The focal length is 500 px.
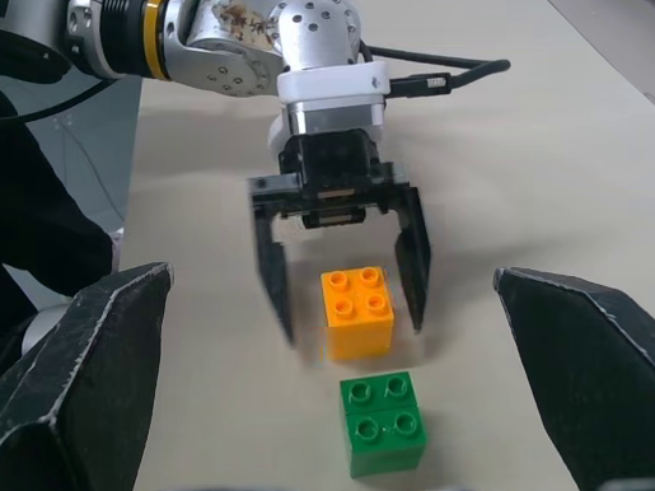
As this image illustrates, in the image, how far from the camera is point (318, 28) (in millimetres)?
261

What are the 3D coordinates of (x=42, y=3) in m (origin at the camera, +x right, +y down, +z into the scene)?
(-0.164, -0.140, 0.275)

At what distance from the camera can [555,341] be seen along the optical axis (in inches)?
3.38

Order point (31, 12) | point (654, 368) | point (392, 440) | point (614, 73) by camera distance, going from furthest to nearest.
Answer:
point (614, 73), point (31, 12), point (392, 440), point (654, 368)

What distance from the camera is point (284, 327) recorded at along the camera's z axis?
0.838 ft

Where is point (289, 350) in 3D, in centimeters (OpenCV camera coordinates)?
(-1.9, 5.3, 25.9)

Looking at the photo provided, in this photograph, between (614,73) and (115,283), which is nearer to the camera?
(115,283)

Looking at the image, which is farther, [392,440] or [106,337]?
[392,440]

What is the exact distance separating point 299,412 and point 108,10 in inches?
9.88

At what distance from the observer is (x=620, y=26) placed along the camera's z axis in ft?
1.44

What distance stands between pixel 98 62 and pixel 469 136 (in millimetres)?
249

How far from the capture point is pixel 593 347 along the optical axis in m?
0.08

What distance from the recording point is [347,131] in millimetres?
243

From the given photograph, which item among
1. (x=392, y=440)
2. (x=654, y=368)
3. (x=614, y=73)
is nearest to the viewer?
(x=654, y=368)

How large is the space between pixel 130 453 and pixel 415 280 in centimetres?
19.6

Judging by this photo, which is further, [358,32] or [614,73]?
[614,73]

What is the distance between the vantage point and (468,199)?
1.038ft

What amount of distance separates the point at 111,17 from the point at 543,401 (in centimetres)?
30.3

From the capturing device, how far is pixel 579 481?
82mm

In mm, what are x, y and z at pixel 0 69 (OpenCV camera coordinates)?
(-199, -107, 290)

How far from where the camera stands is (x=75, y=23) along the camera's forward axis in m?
0.29

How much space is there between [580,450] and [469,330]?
185mm

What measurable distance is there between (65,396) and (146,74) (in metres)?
0.29
